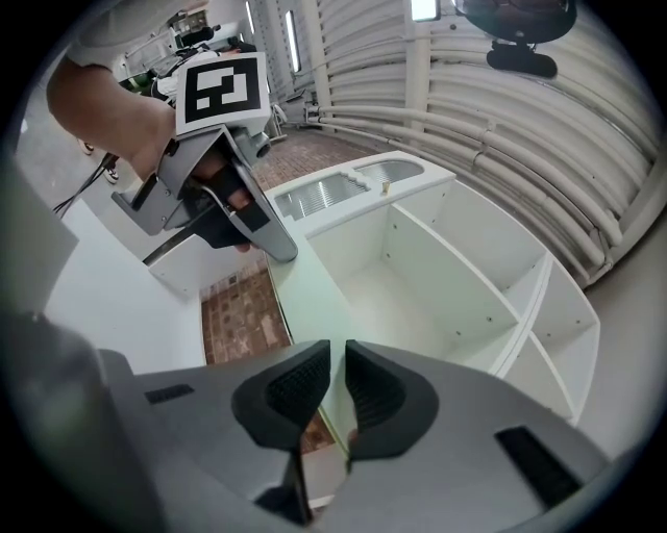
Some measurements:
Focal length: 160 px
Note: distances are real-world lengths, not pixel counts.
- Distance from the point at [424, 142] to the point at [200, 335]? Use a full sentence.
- The straight-line distance between the point at [200, 335] and the point at [424, 142] is 179 cm.
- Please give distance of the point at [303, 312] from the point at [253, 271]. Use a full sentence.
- distance from the point at [303, 312] to the point at [253, 271] is roughly 68 cm
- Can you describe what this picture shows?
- A wide-angle view past dark gripper jaws shows a white unit with open compartments, a person's arm holding another gripper with a black-and-white marker, and white pipes along a wall.
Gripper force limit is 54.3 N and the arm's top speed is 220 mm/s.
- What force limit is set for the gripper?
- 54.3 N
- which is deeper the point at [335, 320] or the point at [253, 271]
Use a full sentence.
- Of the point at [335, 320] and the point at [253, 271], the one sitting further away is the point at [253, 271].
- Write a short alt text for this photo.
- Fisheye view from a gripper over a white shelving unit, with a person's hand holding a second gripper.
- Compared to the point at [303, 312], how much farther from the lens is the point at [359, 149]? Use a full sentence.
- The point at [359, 149] is more remote from the camera than the point at [303, 312] by 139 cm.
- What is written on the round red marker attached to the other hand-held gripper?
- The marker is square, black and white.
